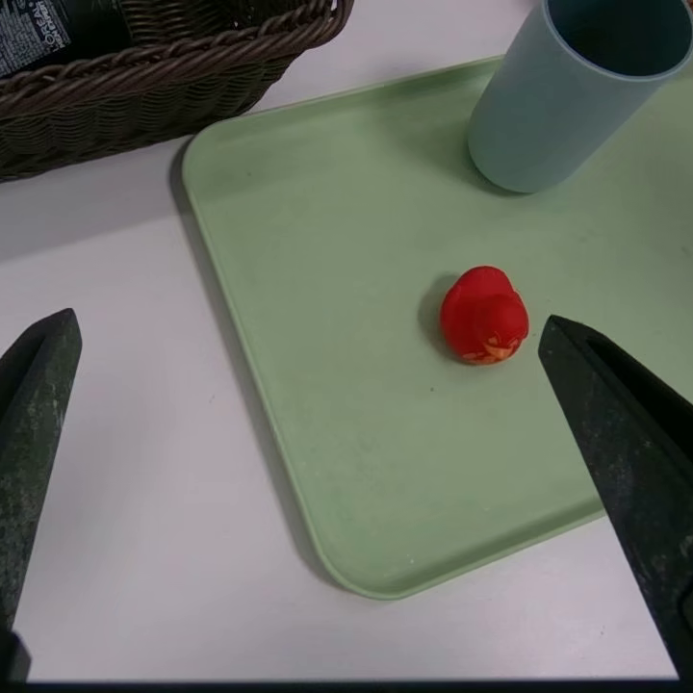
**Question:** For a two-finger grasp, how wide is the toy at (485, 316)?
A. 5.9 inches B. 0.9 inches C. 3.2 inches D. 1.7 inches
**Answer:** D

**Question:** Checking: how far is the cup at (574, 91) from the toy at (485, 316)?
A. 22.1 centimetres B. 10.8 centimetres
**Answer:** B

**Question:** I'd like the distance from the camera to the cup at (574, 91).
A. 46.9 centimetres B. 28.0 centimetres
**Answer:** B

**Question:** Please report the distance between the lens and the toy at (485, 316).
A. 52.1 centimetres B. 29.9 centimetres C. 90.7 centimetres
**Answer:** B

